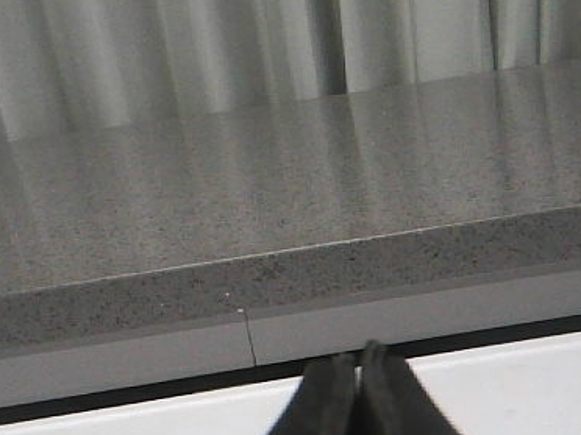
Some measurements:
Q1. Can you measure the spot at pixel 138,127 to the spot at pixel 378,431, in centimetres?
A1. 105.1

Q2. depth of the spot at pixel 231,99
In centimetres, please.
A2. 112.3

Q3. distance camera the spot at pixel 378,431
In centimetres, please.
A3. 9.8

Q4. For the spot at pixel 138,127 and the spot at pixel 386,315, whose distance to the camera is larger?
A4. spot at pixel 138,127

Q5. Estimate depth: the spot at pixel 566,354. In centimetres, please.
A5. 50.2

